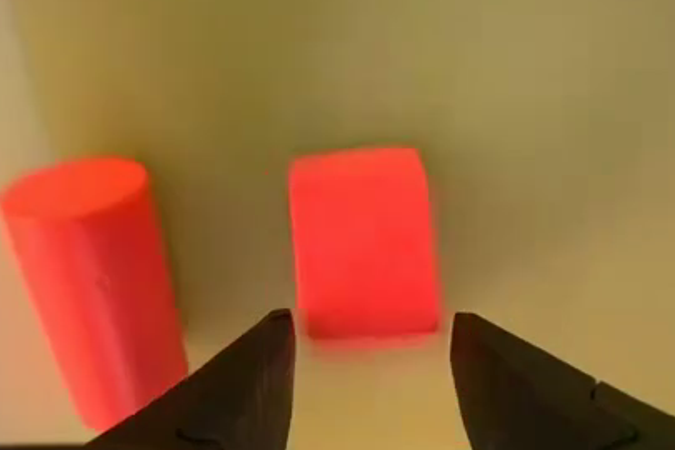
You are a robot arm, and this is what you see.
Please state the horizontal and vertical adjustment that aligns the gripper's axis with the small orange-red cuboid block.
Left by 0.00 m / up by 0.02 m
